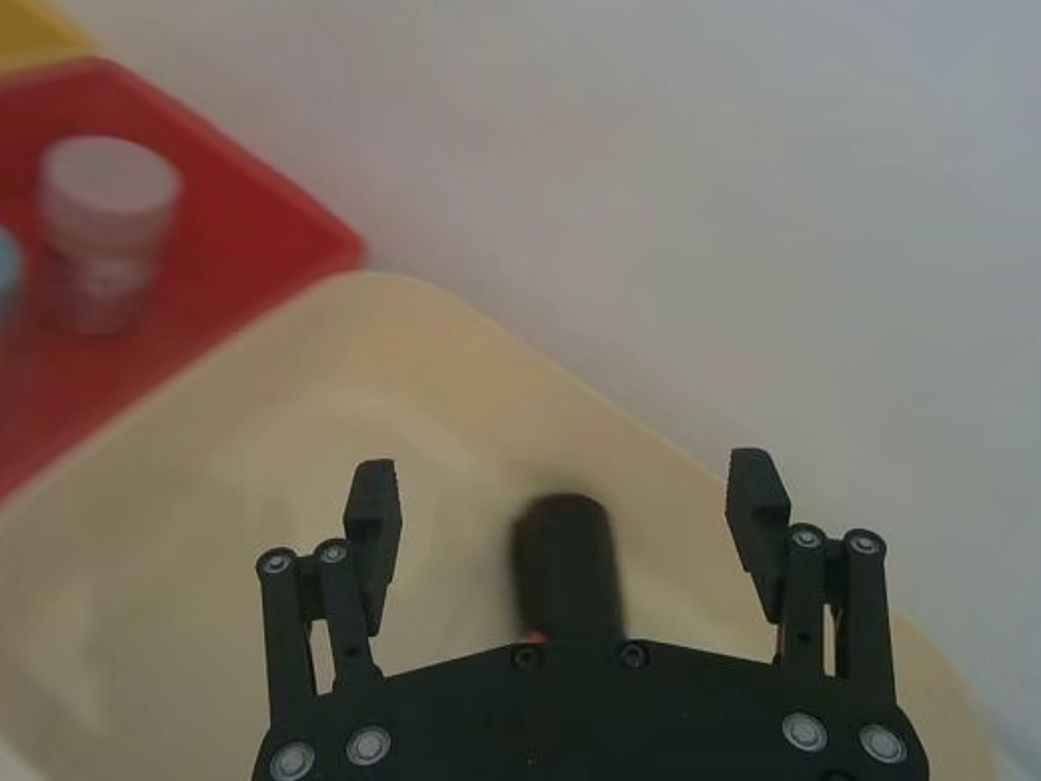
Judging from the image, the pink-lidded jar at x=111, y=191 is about 8.3 cm long.
